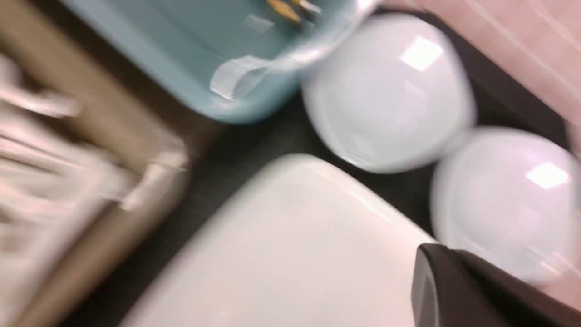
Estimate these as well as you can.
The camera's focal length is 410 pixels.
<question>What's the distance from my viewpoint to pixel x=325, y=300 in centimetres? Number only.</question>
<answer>30.1</answer>
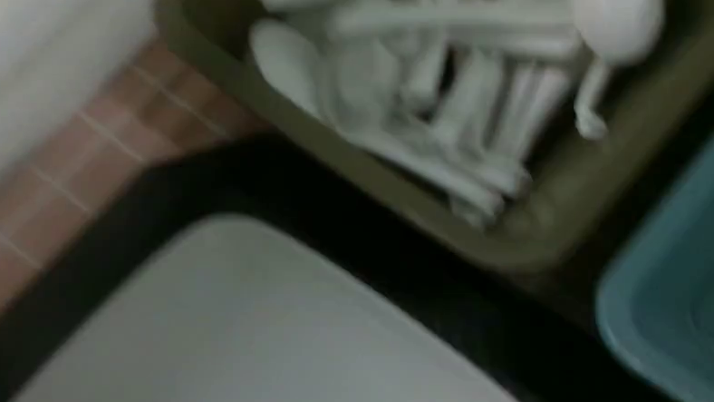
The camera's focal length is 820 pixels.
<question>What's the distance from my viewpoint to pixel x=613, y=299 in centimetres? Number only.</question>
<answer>34.3</answer>
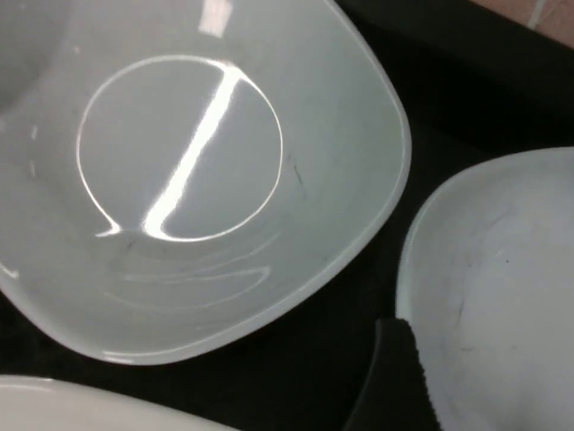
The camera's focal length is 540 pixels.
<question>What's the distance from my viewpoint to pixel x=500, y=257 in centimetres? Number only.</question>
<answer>18.0</answer>
